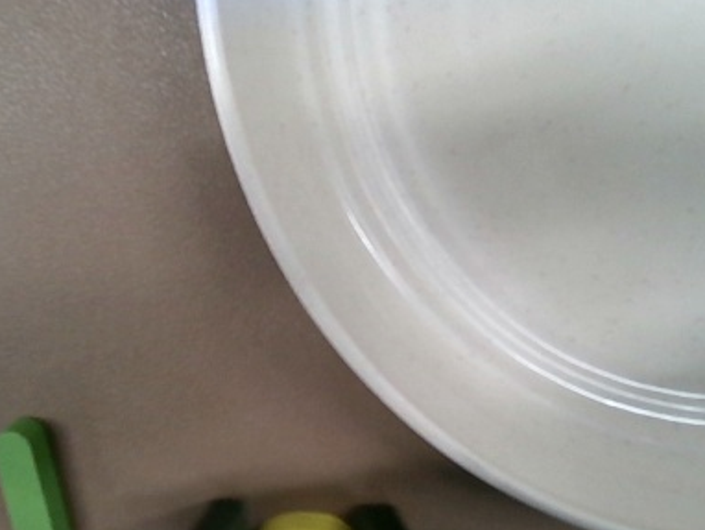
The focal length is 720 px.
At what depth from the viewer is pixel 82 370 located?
148 mm

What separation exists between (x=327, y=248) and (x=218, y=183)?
0.110 feet

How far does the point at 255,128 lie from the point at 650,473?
3.64 inches

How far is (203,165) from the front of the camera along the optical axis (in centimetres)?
13.9

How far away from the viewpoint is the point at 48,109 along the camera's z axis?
0.451 feet

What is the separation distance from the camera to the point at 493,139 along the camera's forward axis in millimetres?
130

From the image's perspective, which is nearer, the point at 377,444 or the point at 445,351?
the point at 445,351

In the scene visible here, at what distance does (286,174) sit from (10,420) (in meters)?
0.087

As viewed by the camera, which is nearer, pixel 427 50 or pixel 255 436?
pixel 427 50

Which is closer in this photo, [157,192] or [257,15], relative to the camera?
[257,15]

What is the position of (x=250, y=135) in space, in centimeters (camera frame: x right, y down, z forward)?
(-1.6, -2.0, 10.9)

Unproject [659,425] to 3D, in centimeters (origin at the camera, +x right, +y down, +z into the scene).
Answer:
(5.8, 3.1, 13.4)

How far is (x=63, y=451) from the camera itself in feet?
0.499

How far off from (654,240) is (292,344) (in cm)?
7.3

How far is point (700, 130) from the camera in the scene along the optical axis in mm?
129

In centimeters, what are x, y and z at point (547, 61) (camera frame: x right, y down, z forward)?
(3.5, -3.6, 12.8)

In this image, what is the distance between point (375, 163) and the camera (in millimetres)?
129

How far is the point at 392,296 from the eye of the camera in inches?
4.87

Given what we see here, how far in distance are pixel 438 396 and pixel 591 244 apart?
0.138ft

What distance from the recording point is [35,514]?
14.7cm

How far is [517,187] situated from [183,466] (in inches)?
3.55
